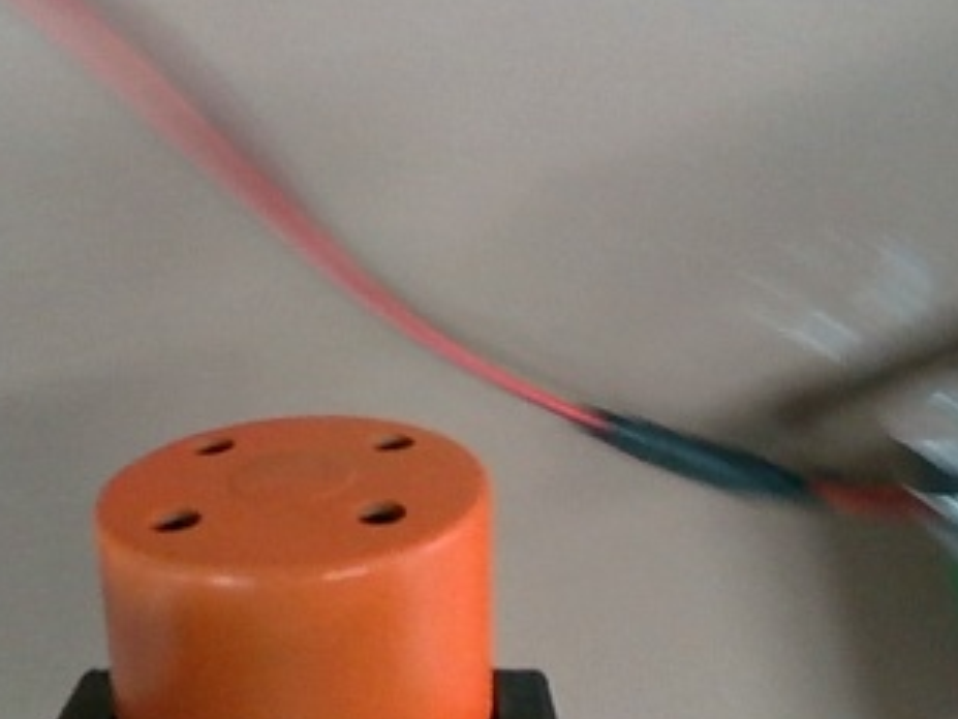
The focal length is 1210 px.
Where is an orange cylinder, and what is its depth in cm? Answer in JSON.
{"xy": [296, 568], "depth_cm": 11.9}
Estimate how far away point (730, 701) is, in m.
0.315
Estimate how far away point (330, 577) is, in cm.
11.8
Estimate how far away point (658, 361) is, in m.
0.287
